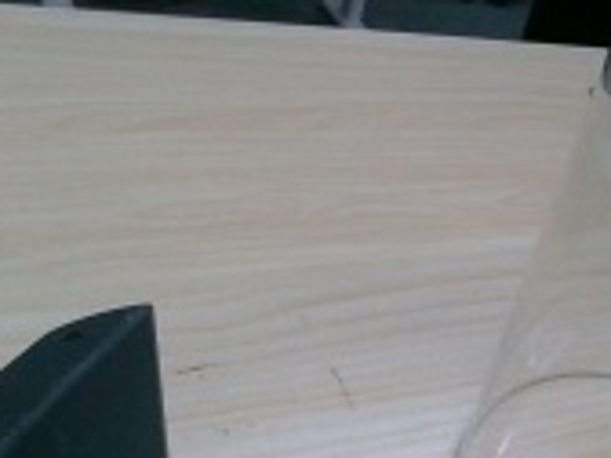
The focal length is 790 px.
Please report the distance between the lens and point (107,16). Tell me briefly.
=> Roughly 439 mm from the viewpoint.
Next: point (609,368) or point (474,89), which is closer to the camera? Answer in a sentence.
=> Point (609,368) is the nearer one.
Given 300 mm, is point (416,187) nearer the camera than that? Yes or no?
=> no
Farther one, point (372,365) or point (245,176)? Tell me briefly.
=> Farther: point (245,176)
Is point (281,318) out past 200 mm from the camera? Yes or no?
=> yes
